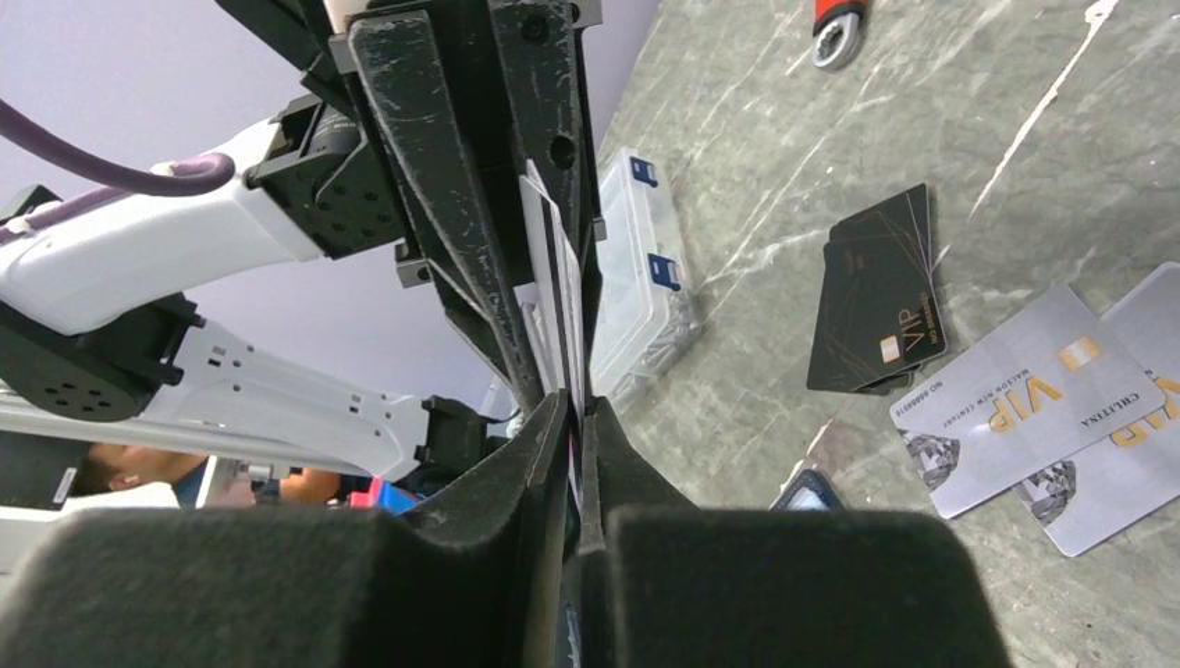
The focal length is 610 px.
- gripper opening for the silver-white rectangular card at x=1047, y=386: 5.2 centimeters
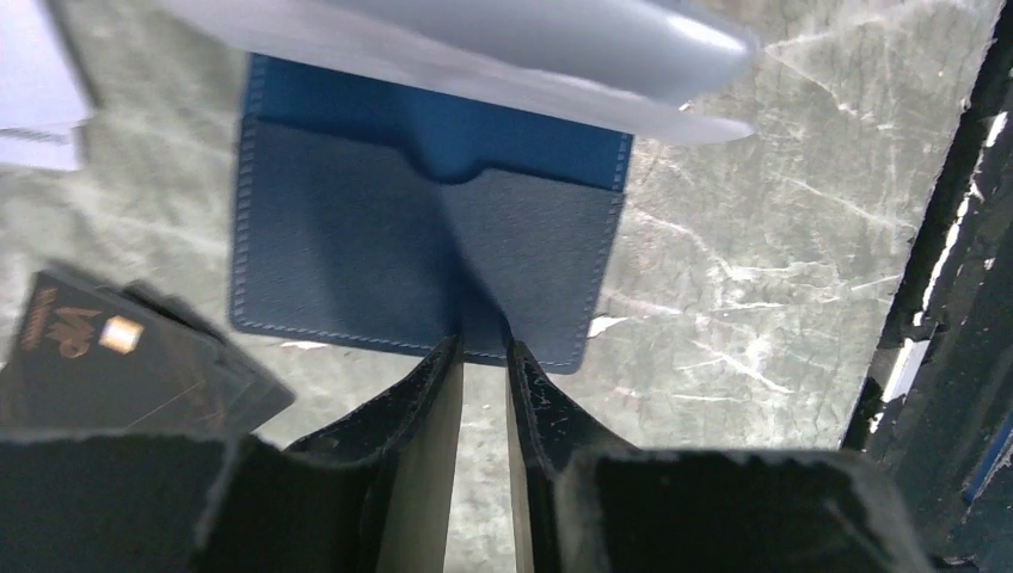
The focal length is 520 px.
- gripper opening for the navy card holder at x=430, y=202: 10.7 centimeters
